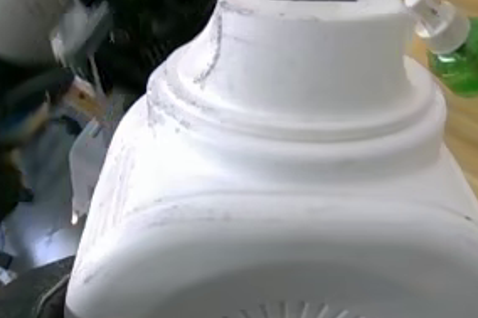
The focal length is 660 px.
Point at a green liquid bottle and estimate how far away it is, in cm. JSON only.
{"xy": [468, 49], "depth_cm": 40.4}
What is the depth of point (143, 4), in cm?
17.0
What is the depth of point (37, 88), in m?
0.304
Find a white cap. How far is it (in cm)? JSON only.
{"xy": [443, 26], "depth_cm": 39.5}
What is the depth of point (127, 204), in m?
0.075
